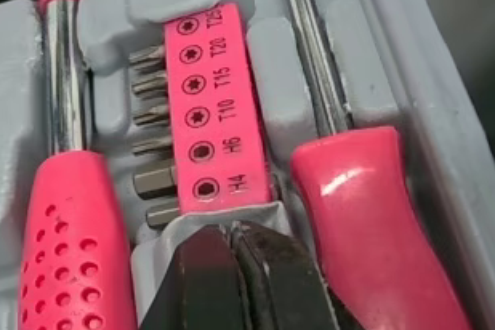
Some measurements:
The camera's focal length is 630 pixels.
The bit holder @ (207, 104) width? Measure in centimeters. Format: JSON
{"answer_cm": 1.6}
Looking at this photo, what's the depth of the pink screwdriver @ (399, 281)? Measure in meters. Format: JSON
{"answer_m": 0.094}
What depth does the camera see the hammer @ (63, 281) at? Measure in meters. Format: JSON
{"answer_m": 0.105}
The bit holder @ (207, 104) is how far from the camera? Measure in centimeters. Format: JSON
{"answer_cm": 11.7}
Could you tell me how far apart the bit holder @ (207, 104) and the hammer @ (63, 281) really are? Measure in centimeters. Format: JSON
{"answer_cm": 4.1}
